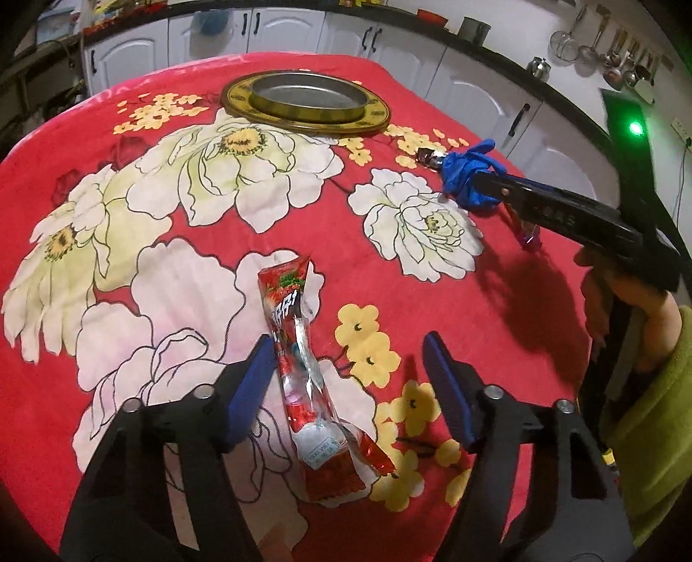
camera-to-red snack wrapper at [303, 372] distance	9.7 cm
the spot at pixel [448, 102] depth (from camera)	74.6 cm
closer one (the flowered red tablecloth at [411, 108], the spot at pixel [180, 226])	The spot at pixel [180, 226]
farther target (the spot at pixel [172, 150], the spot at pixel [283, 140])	The spot at pixel [283, 140]
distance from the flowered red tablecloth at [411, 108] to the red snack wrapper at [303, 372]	36.3 cm
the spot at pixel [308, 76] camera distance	28.4 cm
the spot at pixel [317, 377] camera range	9.8 cm
